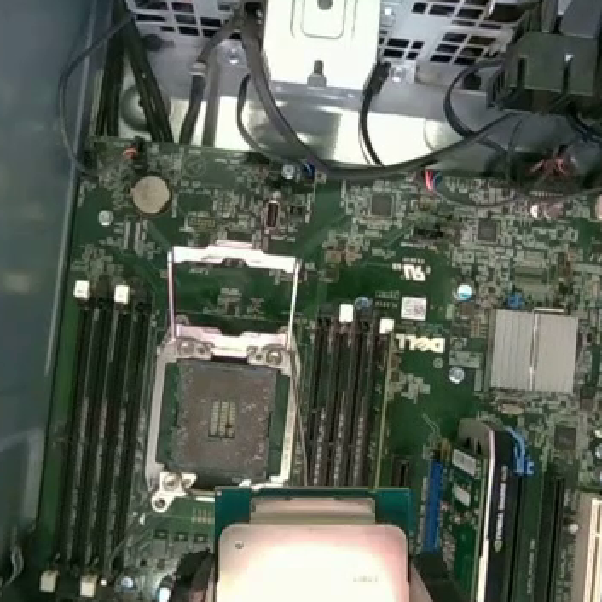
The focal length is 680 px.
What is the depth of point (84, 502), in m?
0.350
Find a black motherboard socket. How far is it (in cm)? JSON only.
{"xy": [222, 406], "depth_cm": 35.5}
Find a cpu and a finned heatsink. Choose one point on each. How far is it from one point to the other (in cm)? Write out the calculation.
Cpu: at (311, 592), depth ≈ 14.7 cm
Finned heatsink: at (532, 352), depth ≈ 35.1 cm
Difference in the image plane ≈ 13.2 cm
Depth difference = 35.1 − 14.7 = 20.4 cm
Distance = √(difference in the image plane² + depth difference²) = √(13.2² + 20.4²) = 24.3 cm
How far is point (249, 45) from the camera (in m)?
0.295
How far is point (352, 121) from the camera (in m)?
0.380
